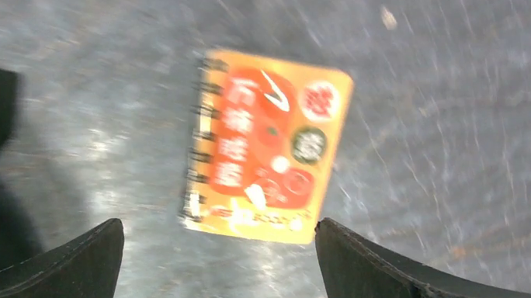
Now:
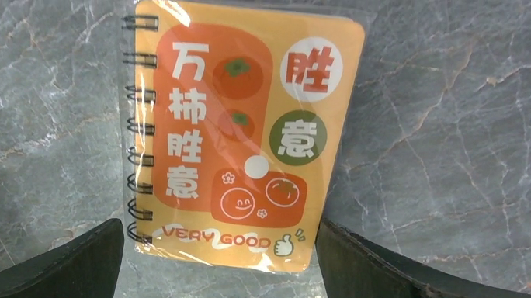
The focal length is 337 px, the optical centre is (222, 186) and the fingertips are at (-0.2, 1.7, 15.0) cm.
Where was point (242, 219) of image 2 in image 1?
[268, 202]
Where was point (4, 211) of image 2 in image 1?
[69, 197]
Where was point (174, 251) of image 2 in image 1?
[217, 227]
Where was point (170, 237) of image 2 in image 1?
[215, 216]
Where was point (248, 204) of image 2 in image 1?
[274, 191]
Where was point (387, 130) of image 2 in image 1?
[363, 141]
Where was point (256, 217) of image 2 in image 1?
[278, 201]
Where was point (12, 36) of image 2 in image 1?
[106, 63]
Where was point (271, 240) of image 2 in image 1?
[287, 218]
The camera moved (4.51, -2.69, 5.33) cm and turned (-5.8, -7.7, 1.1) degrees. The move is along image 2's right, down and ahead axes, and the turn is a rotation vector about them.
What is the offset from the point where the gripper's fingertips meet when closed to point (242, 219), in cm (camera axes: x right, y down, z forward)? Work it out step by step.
In image 1: (268, 202)
Lens distortion: small
Corrected for the turn = (268, 202) rotated by (5.8, 7.7, -1.1) degrees = (315, 166)
Disparity in x = 315 − 242 = 73 px
Pixels from centre = 315 − 222 = 93 px
Depth = (focal length × move right − pixels from centre × move ahead) ÷ disparity = (337 × 4.51 − 93 × 5.33) ÷ 73 = (1519.87 − 495.69) ÷ 73 = 1024.18 ÷ 73 = 14.0 cm
Right of the camera = (x − centre x) × depth ÷ focal length = (242 − 222) × 14.0 ÷ 337 = 0.8 cm
Down from the camera = (y − centre y) × depth ÷ focal length = (219 − 186) × 14.0 ÷ 337 = 1.4 cm
From the fingertips = (right, down, depth) − fingertips = (0.8, 1.4, 14.0) − (-0.2, 1.7, 15.0) = (1.0, -0.3, -1.0) cm
Between the fingers? yes
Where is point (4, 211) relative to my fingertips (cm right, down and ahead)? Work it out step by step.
In image 1: (69, 197)
Lens distortion: small
Corrected for the turn = (69, 197) rotated by (5.8, 7.7, -1.1) degrees = (121, 165)
Disparity in x = 121 − 4 = 117 px
Pixels from centre = 121 − 222 = -101 px
Depth = (focal length × move right − pixels from centre × move ahead) ÷ disparity = (337 × 4.51 − (-101) × 5.33) ÷ 117 = (1519.87 − (-538.33)) ÷ 117 = 2058.2 ÷ 117 = 17.6 cm
Right of the camera = (x − centre x) × depth ÷ focal length = (4 − 222) × 17.6 ÷ 337 = -11.4 cm
Down from the camera = (y − centre y) × depth ÷ focal length = (211 − 186) × 17.6 ÷ 337 = 1.3 cm
From the fingertips = (right, down, depth) − fingertips = (-11.4, 1.3, 17.6) − (-0.2, 1.7, 15.0) = (-11.2, -0.4, 2.6) cm
Between the fingers? no
